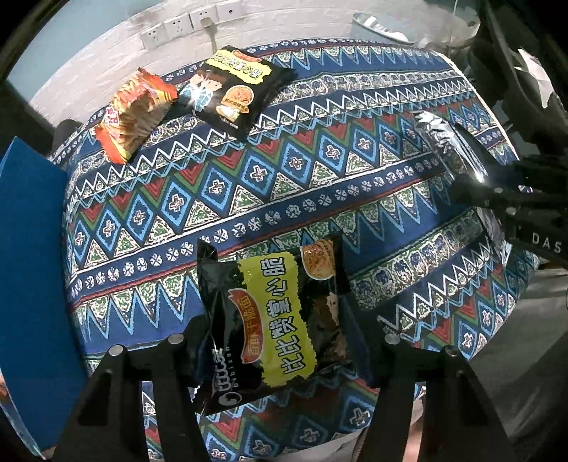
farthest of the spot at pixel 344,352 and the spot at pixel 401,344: the spot at pixel 344,352
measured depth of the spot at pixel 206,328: 8.0 cm
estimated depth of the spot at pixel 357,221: 17.0 cm
